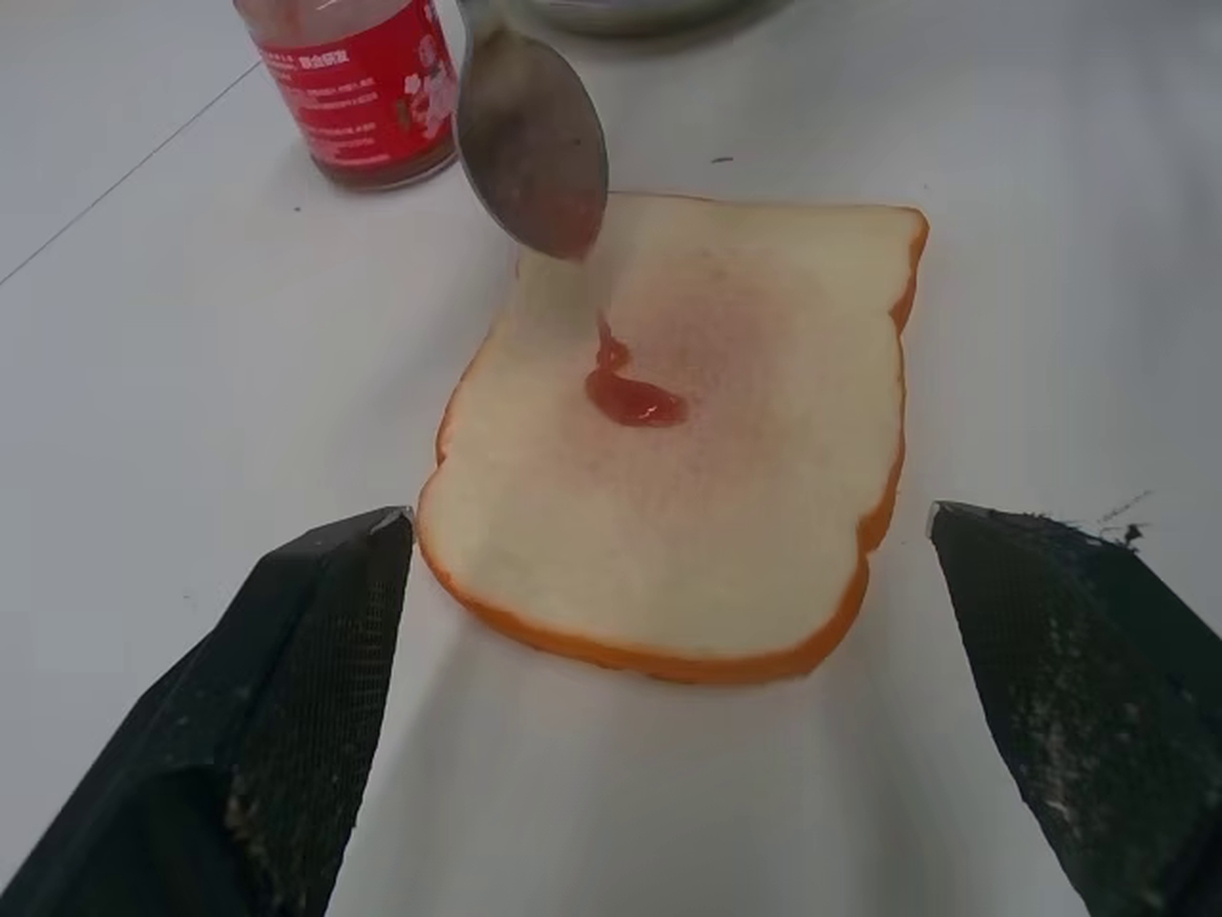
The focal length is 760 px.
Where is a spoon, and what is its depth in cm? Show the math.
Location: (531, 144)
Endpoints: (531, 39), (531, 247)
Span in pixels = 247 − 39 = 208 px
True span ≈ 4.1 cm
Distance = focal length × true span ÷ span in pixels = 760 × 4.1 ÷ 208 = 15.0 cm
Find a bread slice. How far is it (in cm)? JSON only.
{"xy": [694, 549], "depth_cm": 14.5}
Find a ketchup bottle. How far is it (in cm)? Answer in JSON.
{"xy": [363, 71], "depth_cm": 21.8}
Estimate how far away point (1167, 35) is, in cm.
23.3
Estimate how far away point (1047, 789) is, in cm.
7.7
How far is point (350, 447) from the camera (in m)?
0.19
